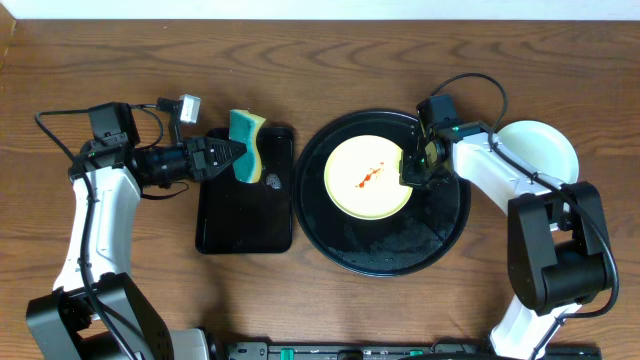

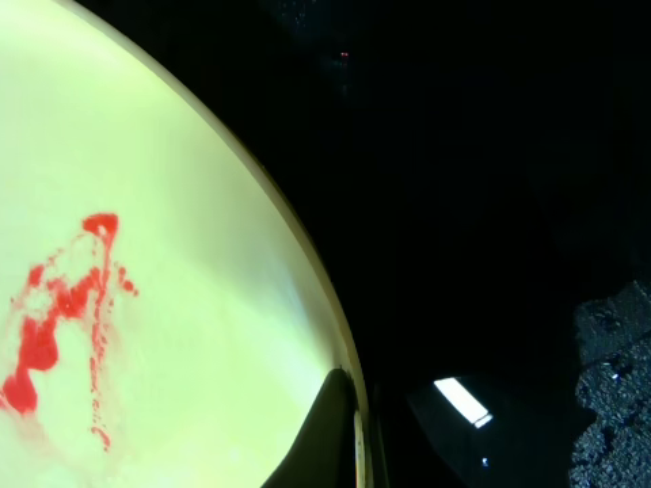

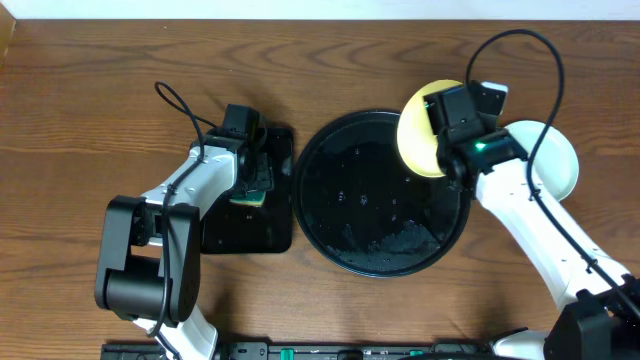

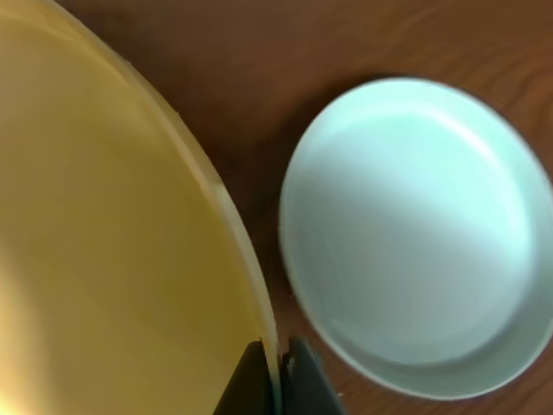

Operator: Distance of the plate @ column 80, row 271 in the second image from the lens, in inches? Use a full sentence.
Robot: The distance from the camera to the plate @ column 80, row 271 in the second image is 4.3 inches.
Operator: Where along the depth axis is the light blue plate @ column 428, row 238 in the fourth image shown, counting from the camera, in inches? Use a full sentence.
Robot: The distance between the lens and the light blue plate @ column 428, row 238 in the fourth image shown is 11.5 inches.
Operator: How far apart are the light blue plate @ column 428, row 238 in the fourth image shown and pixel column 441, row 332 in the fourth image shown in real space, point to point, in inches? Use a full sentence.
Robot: The 3D distance between the light blue plate @ column 428, row 238 in the fourth image shown and pixel column 441, row 332 in the fourth image shown comes to 2.2 inches.
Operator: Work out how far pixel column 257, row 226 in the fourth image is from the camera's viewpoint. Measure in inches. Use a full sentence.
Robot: The depth at pixel column 257, row 226 in the fourth image is 10.7 inches.
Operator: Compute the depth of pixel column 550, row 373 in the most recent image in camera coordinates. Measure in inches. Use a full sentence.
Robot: Pixel column 550, row 373 in the most recent image is at a depth of 11.6 inches.
